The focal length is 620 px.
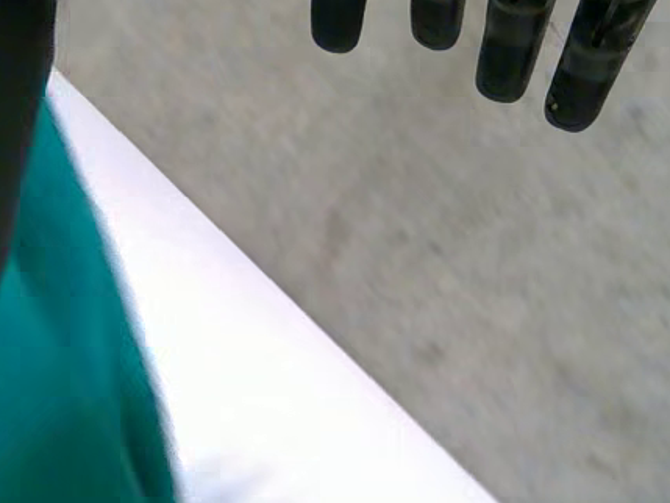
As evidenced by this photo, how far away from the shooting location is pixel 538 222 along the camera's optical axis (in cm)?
66.1

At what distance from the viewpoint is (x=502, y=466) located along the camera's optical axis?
680mm

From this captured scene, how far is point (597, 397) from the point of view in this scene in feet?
2.104

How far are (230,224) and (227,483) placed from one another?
0.441m

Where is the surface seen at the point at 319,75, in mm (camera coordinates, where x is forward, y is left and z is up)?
(754, 19, 214)

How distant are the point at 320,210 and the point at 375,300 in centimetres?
12.9

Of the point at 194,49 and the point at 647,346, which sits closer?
the point at 647,346

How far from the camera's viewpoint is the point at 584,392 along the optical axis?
2.119 ft

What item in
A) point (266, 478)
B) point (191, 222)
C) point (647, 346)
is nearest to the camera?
point (266, 478)

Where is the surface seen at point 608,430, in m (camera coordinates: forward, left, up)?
(0.638, -0.282, -0.185)

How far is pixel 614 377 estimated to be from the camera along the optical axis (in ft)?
2.083

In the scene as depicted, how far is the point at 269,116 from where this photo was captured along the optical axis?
78.1 centimetres

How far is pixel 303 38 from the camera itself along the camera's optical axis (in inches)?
29.97

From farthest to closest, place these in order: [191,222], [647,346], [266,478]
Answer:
[191,222] > [647,346] > [266,478]

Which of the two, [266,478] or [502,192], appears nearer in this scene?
[266,478]

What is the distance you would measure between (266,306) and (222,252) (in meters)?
0.099

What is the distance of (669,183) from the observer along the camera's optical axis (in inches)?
24.11

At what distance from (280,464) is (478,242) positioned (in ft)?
1.114

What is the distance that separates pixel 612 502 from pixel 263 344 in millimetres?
398

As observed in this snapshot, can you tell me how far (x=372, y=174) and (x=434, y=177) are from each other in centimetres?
7.5

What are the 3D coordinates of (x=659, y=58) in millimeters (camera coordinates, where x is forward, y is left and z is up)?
(613, -318, 189)

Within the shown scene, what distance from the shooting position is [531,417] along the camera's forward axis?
66.7 centimetres

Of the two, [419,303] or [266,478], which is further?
[419,303]
